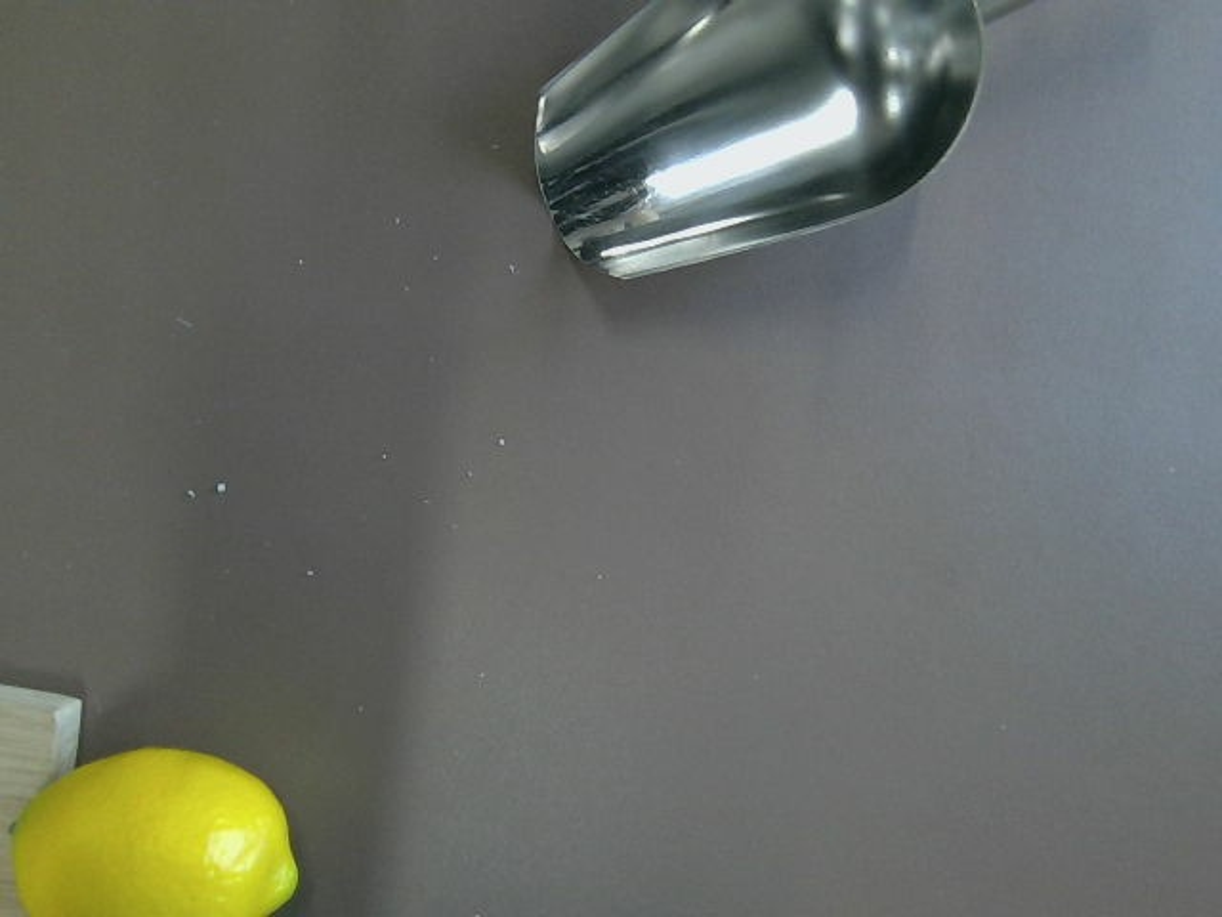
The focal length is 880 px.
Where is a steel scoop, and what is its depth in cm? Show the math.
Position in the image: (762, 127)
Edge pixels: (535, 139), (957, 139)
Span in pixels = 957 - 535 = 422 px
Actual span: about 13.9 cm
Distance from the camera = focal length * actual span / span in pixels = 880 * 13.9 / 422 = 29.0 cm
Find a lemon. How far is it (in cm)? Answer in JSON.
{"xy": [153, 837], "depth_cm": 27.6}
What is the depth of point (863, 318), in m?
0.326
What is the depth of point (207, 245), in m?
0.317
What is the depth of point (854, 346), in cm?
32.6
